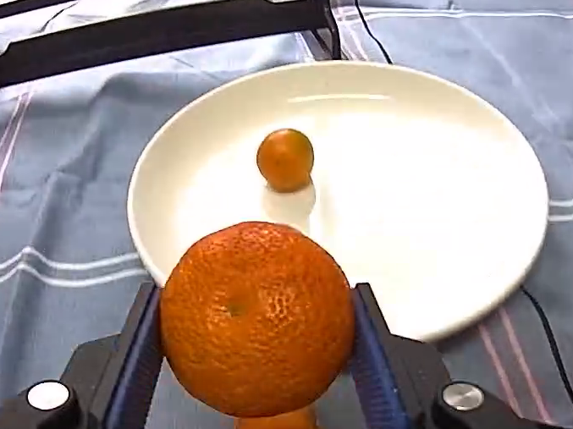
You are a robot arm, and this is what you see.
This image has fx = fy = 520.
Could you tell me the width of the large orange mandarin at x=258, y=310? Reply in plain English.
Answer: Probably around 4.1 cm.
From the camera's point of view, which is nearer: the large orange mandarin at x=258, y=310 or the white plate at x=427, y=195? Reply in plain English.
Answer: The nearer one is the large orange mandarin.
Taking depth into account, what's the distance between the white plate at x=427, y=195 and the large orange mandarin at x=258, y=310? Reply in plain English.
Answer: It comes to 24.9 cm.
